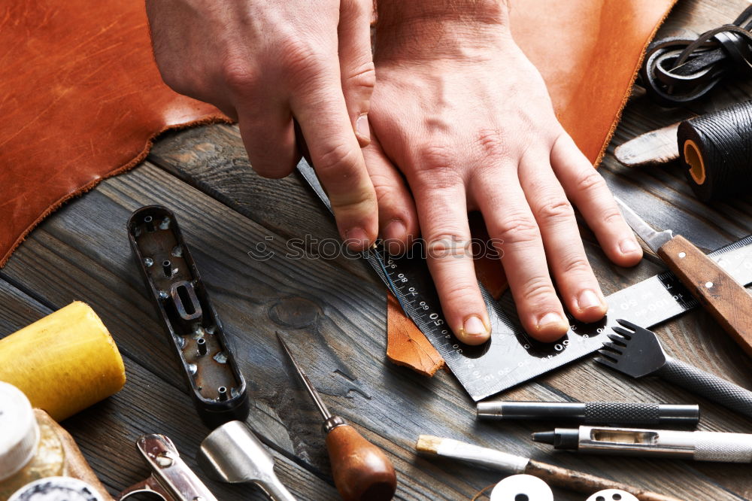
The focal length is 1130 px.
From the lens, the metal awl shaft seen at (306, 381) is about 54.9 cm away.
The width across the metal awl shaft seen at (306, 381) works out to 0.4 cm.
